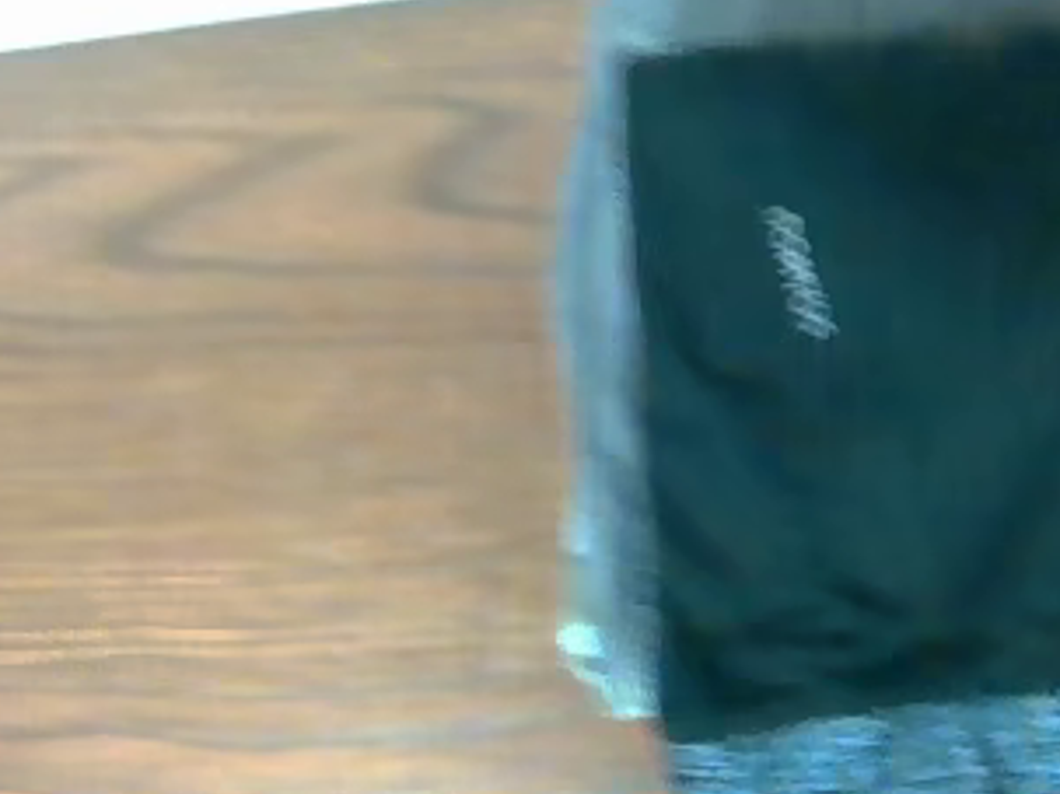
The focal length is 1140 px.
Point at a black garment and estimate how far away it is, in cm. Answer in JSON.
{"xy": [963, 225], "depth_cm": 34.2}
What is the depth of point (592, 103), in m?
0.409
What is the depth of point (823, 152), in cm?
35.8
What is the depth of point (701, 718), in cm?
31.9
